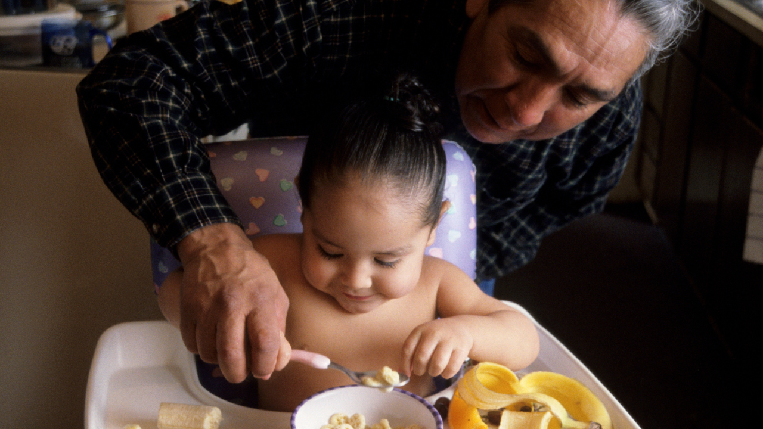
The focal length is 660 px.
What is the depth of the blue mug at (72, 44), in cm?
145.6
